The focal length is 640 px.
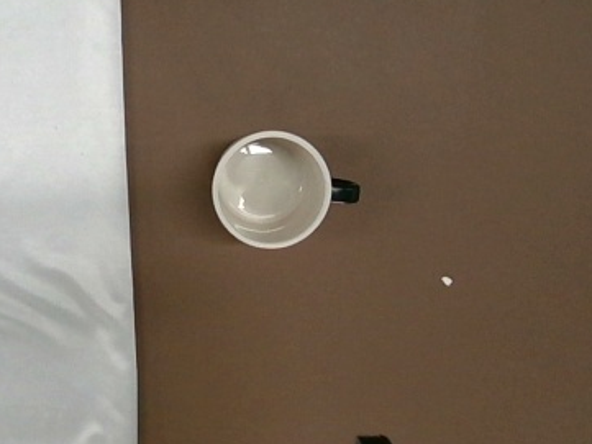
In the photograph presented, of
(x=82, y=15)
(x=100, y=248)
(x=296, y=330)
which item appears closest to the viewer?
(x=82, y=15)

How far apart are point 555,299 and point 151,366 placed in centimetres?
39.6

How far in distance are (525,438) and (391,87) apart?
0.377 m

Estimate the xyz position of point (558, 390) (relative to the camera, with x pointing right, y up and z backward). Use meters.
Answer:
(0.257, -0.168, -0.667)

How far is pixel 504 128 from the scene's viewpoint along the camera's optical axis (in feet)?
2.013

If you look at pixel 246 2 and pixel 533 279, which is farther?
pixel 533 279

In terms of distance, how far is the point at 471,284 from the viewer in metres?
0.635

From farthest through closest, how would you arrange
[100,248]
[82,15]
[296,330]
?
1. [296,330]
2. [100,248]
3. [82,15]

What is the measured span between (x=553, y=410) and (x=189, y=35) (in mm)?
511

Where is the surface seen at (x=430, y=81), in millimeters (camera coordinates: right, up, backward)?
(120, 129, -596)

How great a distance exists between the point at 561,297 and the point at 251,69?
0.371 meters

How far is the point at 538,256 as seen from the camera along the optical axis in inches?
25.18

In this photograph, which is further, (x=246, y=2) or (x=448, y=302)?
(x=448, y=302)

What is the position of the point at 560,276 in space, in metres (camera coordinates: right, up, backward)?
(0.251, -0.052, -0.646)

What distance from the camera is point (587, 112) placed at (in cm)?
62.2

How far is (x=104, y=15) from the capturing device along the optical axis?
0.543m

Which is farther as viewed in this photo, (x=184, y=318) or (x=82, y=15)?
(x=184, y=318)

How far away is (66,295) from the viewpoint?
0.579 m

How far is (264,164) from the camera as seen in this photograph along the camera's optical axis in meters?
0.585

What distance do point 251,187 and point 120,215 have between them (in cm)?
12.4

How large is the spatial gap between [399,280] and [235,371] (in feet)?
0.591

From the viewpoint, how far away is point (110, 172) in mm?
567

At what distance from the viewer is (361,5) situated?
0.576 meters
